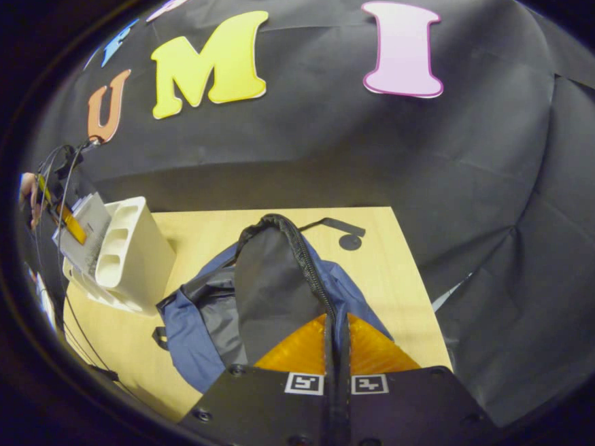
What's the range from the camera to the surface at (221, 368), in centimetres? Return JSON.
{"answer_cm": 30}
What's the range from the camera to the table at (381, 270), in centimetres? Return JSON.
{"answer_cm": 46}
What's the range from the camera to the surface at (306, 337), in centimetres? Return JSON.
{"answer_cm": 10}
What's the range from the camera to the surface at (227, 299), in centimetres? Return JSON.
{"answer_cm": 41}
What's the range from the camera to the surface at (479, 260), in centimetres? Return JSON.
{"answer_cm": 58}
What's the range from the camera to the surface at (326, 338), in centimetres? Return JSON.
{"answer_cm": 10}
